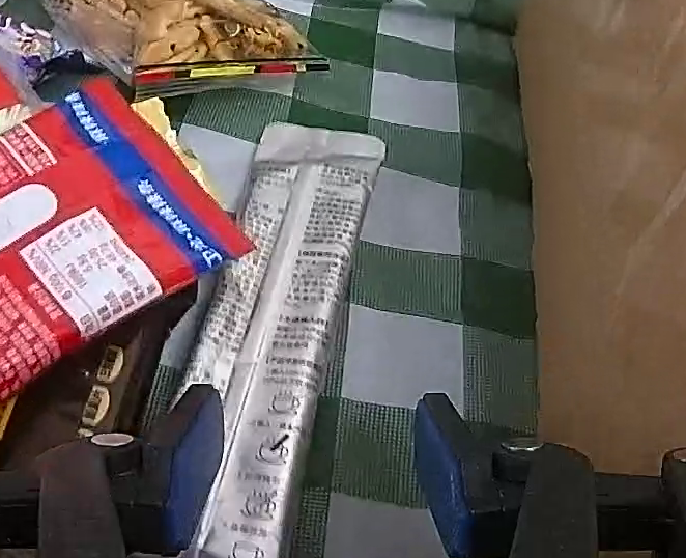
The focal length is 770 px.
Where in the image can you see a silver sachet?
(276, 330)

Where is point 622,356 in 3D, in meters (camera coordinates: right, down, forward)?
(0.062, 0.018, 0.165)

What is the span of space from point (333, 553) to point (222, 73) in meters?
0.152

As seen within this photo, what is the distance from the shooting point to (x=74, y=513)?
7.6 centimetres

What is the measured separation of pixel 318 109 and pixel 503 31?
11.1 centimetres

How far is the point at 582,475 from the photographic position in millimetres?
87

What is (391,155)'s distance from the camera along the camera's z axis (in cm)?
26.4

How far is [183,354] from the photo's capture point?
0.194m

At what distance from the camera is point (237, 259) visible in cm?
19.4

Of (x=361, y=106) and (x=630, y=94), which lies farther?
(x=361, y=106)

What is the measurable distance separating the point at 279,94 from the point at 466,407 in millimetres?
134

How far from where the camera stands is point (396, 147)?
0.267 m

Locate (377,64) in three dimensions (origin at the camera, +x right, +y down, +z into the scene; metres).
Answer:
(0.014, -0.084, 0.296)

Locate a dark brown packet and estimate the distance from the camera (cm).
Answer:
(89, 392), 16.6 cm

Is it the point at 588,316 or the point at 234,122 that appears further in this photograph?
the point at 234,122

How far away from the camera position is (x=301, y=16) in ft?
1.001

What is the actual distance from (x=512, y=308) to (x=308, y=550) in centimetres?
10.0

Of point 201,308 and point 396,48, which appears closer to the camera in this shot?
point 201,308

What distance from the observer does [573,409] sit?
186 millimetres
